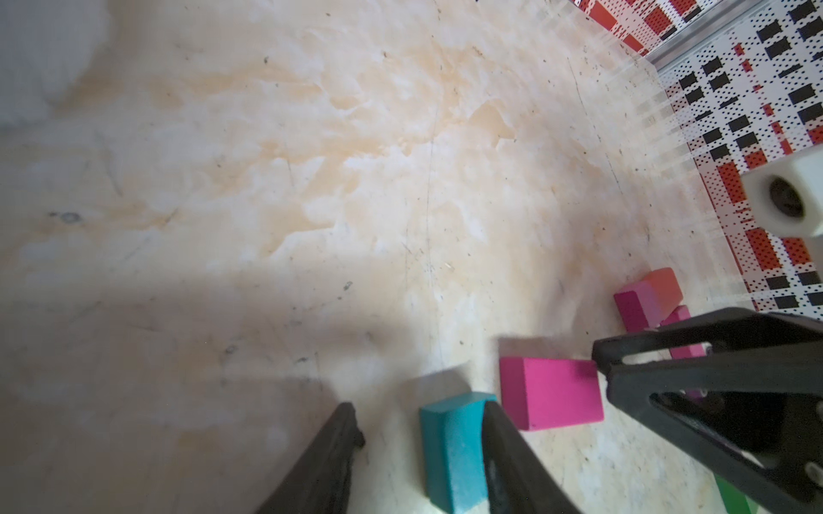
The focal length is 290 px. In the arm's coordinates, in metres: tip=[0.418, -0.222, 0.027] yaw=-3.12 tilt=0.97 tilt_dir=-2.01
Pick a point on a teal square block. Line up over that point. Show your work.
Teal square block: at (449, 449)
Going straight down, the gripper lands at: (392, 412)
Offset right in the image ≈ 0.015 m
Offset up in the image ≈ -0.010 m
Image right, in the arm's axes = (cos(yaw), sin(yaw)) = (cos(-3.12), sin(-3.12)) = (-1.000, -0.022)
Image up, in the arm's axes = (-sin(yaw), cos(yaw)) = (0.022, -1.000)
Move = offset right * image right + offset up * image up = 0.015 * (-1.000, -0.022) + (-0.010) * (0.022, -1.000) = (-0.015, 0.010) m
Goal = tip + move = (0.418, -0.222) + (-0.015, 0.010) = (0.403, -0.212) m
Length of the move = sqrt((-0.015)^2 + 0.010^2) = 0.018 m
Already lined up (within 0.02 m)? 0.018 < 0.02, so yes
